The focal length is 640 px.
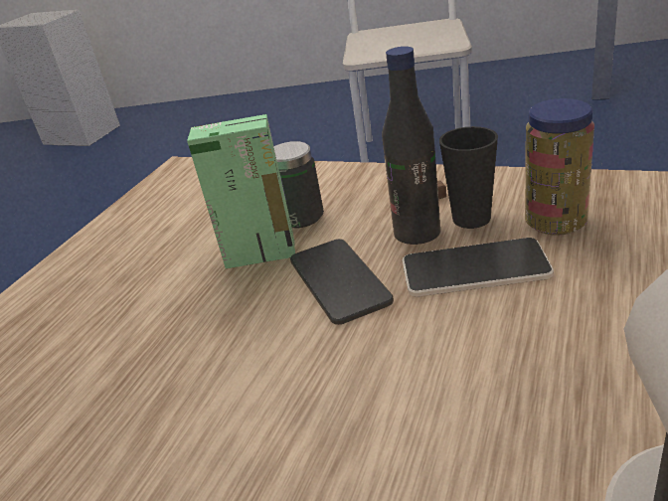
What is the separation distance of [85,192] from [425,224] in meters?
2.299

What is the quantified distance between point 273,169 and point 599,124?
215.7cm

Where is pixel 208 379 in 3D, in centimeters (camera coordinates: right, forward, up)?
(-12.6, 64.2, -12.9)

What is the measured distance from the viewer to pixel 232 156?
727 mm

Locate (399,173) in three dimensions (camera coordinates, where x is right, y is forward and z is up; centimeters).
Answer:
(7.6, 74.0, 8.9)

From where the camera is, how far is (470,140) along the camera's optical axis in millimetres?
791

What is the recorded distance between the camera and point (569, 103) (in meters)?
0.713

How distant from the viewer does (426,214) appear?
0.767 m

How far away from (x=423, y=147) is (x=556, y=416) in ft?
1.075

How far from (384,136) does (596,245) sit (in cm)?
27.4

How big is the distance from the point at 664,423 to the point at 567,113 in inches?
16.77

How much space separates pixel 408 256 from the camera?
75.3 cm

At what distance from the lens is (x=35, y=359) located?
71.3cm

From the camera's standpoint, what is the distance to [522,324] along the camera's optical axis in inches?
25.09

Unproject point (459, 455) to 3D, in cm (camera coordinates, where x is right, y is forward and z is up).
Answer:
(10.2, 51.8, -16.7)

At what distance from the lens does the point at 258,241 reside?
789mm

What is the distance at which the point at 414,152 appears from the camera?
72.1 cm

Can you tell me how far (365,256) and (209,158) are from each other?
0.219 m
